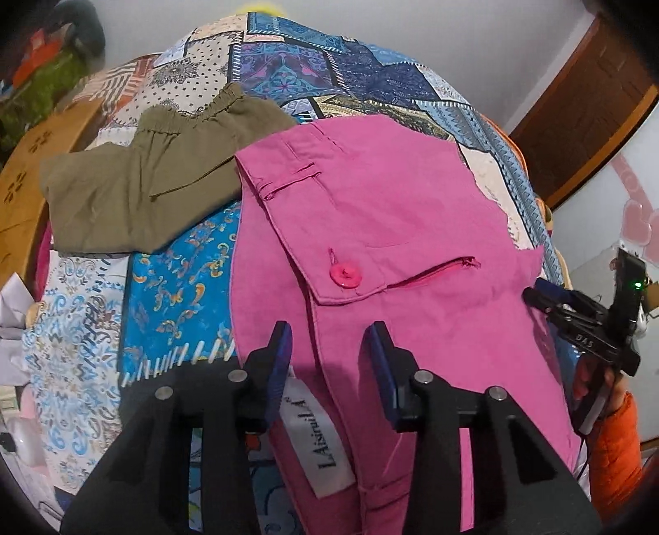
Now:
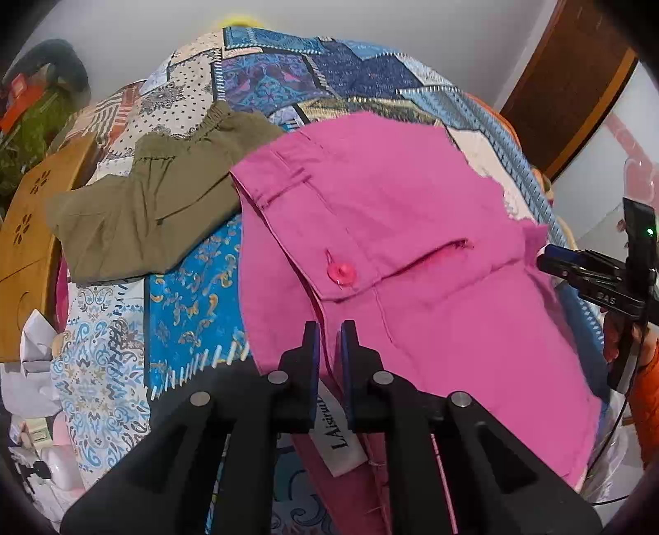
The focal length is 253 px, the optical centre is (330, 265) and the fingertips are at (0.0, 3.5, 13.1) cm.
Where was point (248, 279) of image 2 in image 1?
[241, 272]
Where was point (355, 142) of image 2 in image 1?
[368, 144]
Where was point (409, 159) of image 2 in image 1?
[421, 170]
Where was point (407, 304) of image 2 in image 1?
[411, 316]
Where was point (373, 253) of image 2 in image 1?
[379, 260]
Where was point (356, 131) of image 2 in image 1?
[370, 133]
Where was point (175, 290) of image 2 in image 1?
[160, 273]
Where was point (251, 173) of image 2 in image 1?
[258, 160]
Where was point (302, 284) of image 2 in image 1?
[300, 284]
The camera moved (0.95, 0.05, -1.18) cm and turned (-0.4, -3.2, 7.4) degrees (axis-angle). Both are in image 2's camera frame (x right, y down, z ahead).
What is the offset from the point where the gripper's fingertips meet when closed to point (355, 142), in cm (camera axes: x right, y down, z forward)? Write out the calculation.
Same point in image 1: (368, 144)
Lens distortion: too large to triangulate
Depth ≈ 21.7 cm
Right of the camera ≈ 2.3 cm
Down from the camera ≈ -11.6 cm
From the fingertips = (right, down, depth) - fingertips = (2.3, -11.6, 21.7) - (0.0, 3.5, 13.1) = (2.3, -15.1, 8.6) cm
Between the fingers? no
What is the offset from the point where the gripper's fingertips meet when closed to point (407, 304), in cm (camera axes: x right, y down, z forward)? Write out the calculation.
Same point in image 1: (411, 316)
Lens distortion: small
Corrected for the turn = (411, 316) rotated by (0.4, 3.2, -7.4) degrees = (433, 303)
Shift in x = 433 - 407 = 26 px
Pixels from centre = 433 - 330 = 103 px
Depth = (focal length · move right - pixels from centre · move ahead) / shift = (253 · 0.95 - 103 · (-1.18)) / 26 = (240.35 - (-121.54)) / 26 = 361.89 / 26 = 13.9 cm
Right of the camera ≈ 4.4 cm
Down from the camera ≈ 2.3 cm
From the fingertips = (right, down, depth) - fingertips = (4.4, 2.3, 13.9) - (0.0, 3.5, 13.1) = (4.4, -1.2, 0.8) cm
Between the fingers? maybe
